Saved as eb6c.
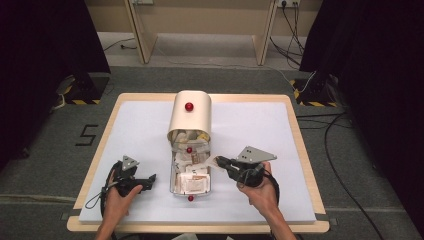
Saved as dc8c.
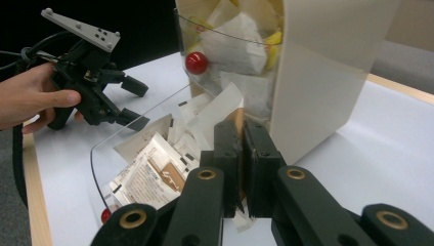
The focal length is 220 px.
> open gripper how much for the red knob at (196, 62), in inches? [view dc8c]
0.6 in
